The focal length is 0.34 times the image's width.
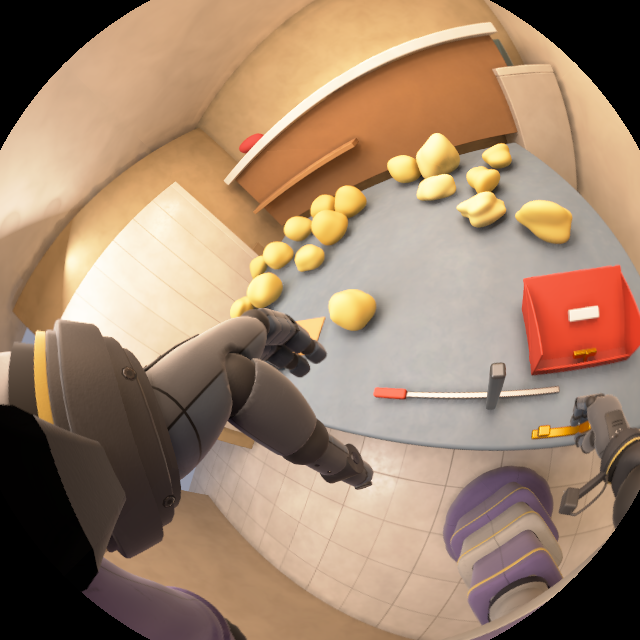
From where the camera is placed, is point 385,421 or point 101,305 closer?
point 385,421

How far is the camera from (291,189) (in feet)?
6.07

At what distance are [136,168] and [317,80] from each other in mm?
1816

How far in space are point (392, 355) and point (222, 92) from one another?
110.68 inches

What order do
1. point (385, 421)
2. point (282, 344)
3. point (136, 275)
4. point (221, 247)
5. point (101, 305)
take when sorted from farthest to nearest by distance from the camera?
1. point (221, 247)
2. point (136, 275)
3. point (101, 305)
4. point (385, 421)
5. point (282, 344)

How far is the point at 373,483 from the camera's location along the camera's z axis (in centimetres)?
106.6

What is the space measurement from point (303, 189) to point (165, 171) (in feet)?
4.67

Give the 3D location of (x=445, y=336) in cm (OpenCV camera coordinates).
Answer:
(33.1, 4.3, 51.0)

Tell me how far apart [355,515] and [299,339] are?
4.896 feet

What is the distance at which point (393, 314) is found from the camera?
66.6cm

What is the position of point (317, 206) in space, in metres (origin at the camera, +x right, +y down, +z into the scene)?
(-0.017, -0.769, 1.343)

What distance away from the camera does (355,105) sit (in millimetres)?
1013

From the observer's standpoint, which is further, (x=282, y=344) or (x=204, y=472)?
(x=204, y=472)

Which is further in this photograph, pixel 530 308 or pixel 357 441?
pixel 357 441

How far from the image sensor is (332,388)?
656 millimetres

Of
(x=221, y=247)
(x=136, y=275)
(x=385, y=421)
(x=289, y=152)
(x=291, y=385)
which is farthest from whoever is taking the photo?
(x=221, y=247)

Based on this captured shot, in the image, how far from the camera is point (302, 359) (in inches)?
7.05

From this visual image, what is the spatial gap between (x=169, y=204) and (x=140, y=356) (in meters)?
1.31

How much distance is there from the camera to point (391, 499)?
0.94 metres

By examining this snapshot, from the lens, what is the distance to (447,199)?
0.79 meters

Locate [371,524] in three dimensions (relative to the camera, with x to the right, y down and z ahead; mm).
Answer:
(312, 1241, 885)

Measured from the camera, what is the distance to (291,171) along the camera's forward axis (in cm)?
167.1

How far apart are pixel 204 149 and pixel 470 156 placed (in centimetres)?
255.1
